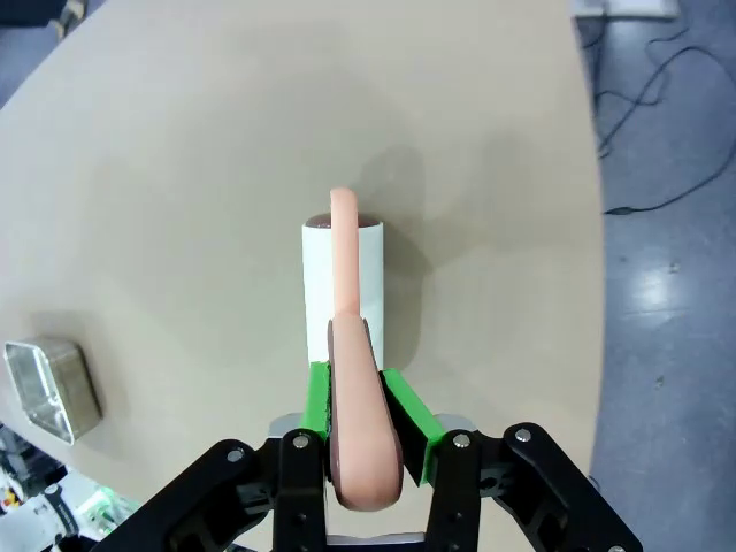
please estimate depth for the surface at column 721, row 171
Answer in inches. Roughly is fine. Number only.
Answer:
29
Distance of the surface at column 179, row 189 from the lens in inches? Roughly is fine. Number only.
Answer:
12
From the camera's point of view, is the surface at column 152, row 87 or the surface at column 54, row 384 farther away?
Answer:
surface at column 54, row 384
